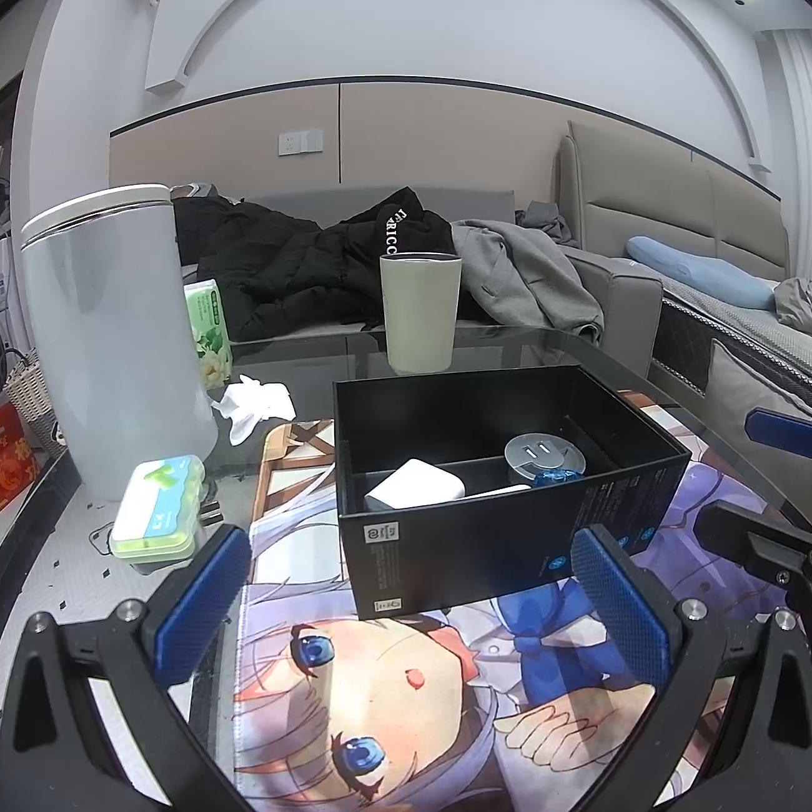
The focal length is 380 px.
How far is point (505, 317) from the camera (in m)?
0.84
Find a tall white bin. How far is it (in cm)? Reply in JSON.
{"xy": [108, 337], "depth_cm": 19.1}
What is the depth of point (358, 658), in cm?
14.9
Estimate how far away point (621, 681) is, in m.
0.13
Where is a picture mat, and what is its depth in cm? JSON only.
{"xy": [415, 687], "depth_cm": 13.6}
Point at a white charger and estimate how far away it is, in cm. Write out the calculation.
Position in the image: (415, 491)
Endpoints: (371, 489), (457, 476)
Span in the image = sqrt((457 - 371)^2 + (489 - 476)^2) = 87 px
Real span: about 4.9 cm
Depth = focal length * real span / span in the image = 380 * 4.9 / 87 = 21.4 cm
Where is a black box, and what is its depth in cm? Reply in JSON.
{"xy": [477, 543], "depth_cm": 14.9}
